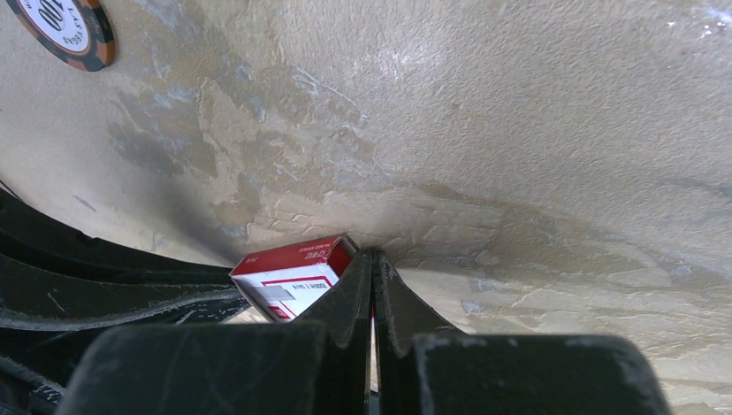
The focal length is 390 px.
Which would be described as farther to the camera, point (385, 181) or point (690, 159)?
point (385, 181)

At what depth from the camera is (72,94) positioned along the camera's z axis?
155mm

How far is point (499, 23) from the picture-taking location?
78 mm

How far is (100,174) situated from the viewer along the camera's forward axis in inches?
7.64

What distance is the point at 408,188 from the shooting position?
11.9 cm

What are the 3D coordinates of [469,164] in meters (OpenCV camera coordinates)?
(0.028, -0.012, 0.104)

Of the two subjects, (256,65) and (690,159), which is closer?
(690,159)

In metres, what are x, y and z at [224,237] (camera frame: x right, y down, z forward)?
(-0.068, 0.015, 0.187)

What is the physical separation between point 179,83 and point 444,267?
110 millimetres

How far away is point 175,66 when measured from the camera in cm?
12.3

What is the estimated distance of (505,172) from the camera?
10.2 cm

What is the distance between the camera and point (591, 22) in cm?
7.2

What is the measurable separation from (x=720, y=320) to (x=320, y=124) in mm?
130

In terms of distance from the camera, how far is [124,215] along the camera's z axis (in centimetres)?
21.5

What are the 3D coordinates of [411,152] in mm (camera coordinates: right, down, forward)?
(13, -16, 109)

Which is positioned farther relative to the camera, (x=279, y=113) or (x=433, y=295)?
(x=433, y=295)

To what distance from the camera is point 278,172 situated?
5.44 inches

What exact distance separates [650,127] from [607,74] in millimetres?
16

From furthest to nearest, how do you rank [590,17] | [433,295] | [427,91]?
1. [433,295]
2. [427,91]
3. [590,17]

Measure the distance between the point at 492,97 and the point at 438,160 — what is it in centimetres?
2.4

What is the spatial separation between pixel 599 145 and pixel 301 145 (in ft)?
0.277

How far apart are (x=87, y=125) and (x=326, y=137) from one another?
118mm

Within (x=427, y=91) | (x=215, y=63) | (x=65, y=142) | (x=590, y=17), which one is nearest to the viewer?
(x=590, y=17)
